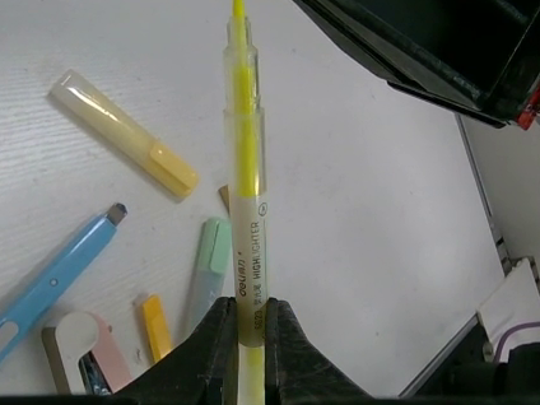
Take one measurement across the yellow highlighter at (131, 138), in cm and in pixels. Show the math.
Physical span ≈ 11.8 cm
Opposite edges: (59, 80), (193, 188)
Span in the image = sqrt((193 - 59)^2 + (188 - 80)^2) = 172 px
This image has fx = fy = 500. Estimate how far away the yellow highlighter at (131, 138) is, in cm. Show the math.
Distance = focal length * physical span / span in the image = 500 * 11.8 / 172 = 34.3 cm
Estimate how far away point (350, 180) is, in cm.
53.1
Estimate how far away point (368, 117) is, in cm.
56.7
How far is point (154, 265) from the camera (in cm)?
36.6
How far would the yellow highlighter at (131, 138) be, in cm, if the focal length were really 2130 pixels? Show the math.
Distance = focal length * physical span / span in the image = 2130 * 11.8 / 172 = 146.1 cm
